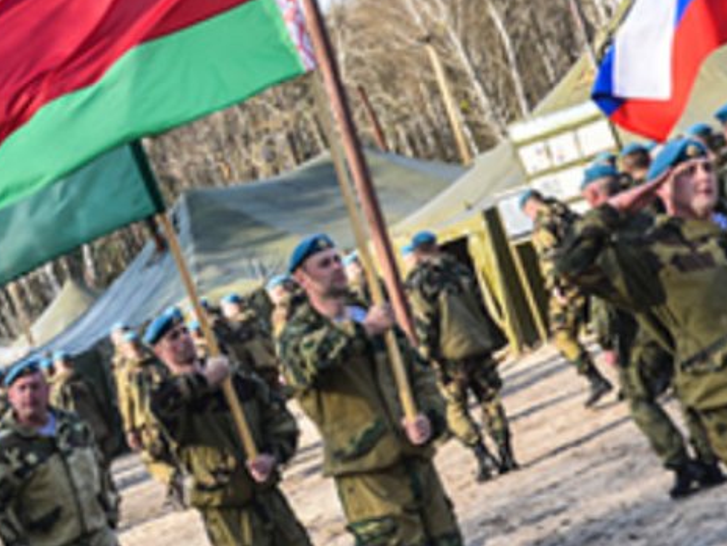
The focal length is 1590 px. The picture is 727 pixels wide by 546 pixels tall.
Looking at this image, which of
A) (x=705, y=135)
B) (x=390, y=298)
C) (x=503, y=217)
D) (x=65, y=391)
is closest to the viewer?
(x=390, y=298)

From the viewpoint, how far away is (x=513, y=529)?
34.1 ft

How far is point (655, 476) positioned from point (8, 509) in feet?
14.4

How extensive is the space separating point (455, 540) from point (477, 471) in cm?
678

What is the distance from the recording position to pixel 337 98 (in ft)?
34.2

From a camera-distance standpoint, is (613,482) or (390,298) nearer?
(390,298)

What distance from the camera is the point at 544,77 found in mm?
68495

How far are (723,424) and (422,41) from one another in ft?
144

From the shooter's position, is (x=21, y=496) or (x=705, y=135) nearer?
(x=21, y=496)

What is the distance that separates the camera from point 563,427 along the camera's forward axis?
1440 centimetres

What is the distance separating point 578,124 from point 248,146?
47.3 metres

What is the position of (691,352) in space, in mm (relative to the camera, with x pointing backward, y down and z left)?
(-5467, 277, -1146)

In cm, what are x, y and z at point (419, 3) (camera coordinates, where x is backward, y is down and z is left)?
(-5564, -940, -197)

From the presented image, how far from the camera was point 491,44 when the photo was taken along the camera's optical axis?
63866 mm

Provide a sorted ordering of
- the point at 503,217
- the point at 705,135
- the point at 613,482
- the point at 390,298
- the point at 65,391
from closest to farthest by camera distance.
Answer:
1. the point at 390,298
2. the point at 613,482
3. the point at 705,135
4. the point at 65,391
5. the point at 503,217

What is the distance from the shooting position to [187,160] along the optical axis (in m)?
68.8

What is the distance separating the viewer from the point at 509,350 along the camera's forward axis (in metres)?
24.0

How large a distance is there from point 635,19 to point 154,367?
4316 mm

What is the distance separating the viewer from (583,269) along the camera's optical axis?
17.8ft

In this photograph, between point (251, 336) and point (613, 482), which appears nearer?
point (613, 482)

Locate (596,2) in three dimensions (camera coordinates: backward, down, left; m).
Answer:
(-47.50, -8.16, -7.02)

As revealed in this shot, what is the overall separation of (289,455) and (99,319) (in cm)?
2195

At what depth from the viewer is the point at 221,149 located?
66.9 meters
